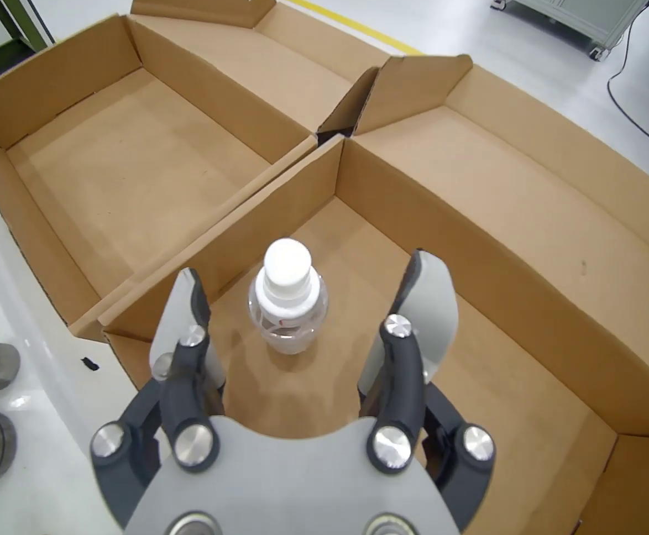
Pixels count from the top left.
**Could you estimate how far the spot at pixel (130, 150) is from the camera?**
I'd say 26 centimetres.

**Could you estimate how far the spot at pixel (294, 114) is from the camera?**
I'd say 21 centimetres.

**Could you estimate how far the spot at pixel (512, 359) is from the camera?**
I'd say 21 centimetres.

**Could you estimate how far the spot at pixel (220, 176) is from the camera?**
I'd say 26 centimetres.

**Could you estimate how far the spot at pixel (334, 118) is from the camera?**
I'd say 20 centimetres.

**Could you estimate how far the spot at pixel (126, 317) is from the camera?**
I'd say 15 centimetres.

